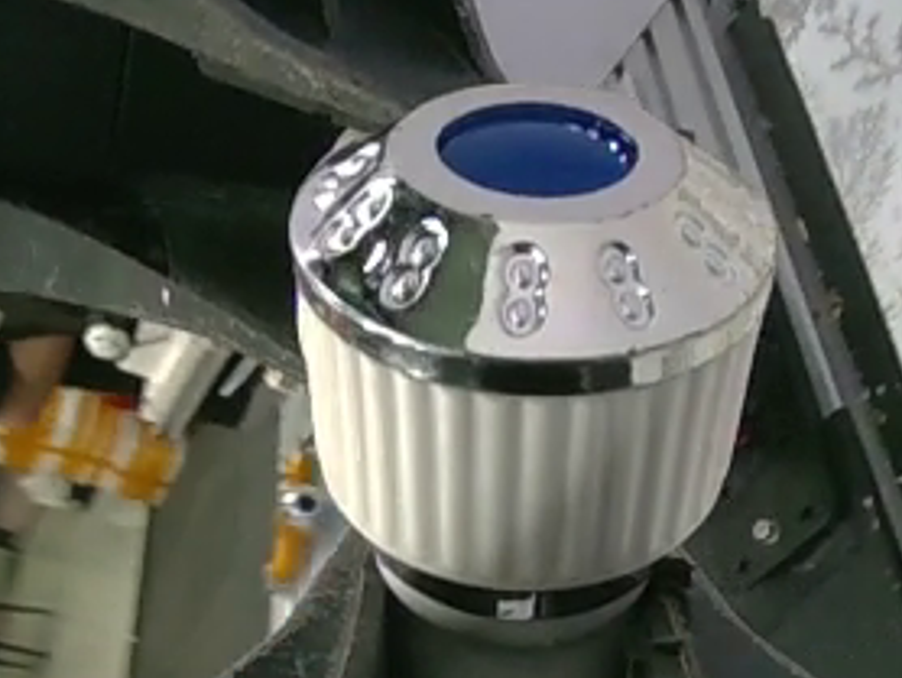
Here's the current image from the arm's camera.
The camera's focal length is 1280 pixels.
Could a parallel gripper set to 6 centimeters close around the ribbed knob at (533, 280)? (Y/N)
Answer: Y
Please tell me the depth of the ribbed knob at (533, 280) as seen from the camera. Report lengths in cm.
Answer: Roughly 8.4 centimeters
